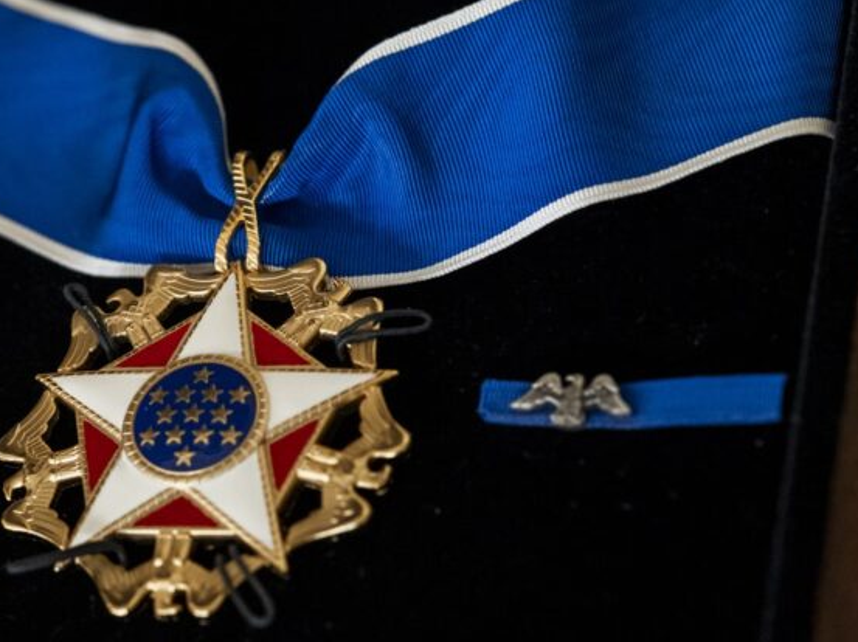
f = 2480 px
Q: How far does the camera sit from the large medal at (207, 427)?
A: Approx. 32.3 cm
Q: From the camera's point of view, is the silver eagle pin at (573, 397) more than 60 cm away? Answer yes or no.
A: No
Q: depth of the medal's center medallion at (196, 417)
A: Approx. 32.4 cm
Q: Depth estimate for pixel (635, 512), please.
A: Approx. 31.2 cm
